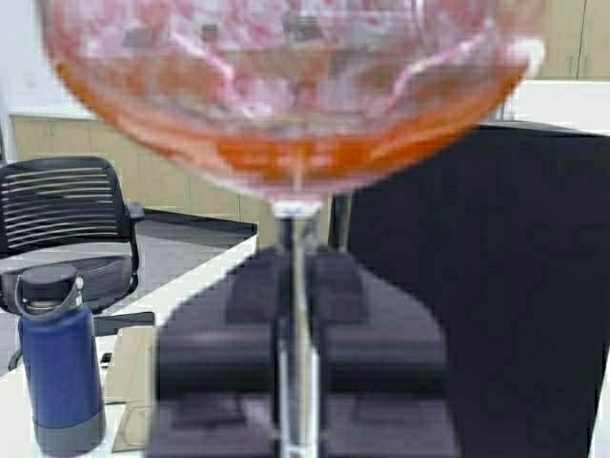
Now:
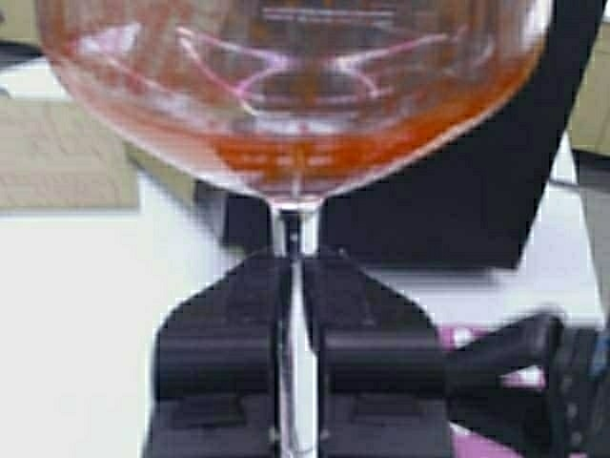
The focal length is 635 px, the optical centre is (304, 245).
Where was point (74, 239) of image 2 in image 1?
out of view
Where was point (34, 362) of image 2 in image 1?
out of view
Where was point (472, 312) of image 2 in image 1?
out of view
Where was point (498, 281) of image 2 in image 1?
out of view
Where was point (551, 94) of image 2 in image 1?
[580, 371]
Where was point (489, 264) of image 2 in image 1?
out of view
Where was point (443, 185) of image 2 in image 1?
[497, 442]
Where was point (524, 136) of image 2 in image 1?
[562, 403]
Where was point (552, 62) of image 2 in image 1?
[576, 347]
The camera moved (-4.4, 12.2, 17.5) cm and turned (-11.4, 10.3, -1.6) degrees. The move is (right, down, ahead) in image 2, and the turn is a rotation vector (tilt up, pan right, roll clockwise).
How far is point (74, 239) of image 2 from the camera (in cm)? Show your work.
Match in image 1: out of view, so can't triangulate
Depth ≈ 60.0 cm
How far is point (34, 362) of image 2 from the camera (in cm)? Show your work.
Match in image 1: out of view, so can't triangulate
Depth ≈ 44.5 cm
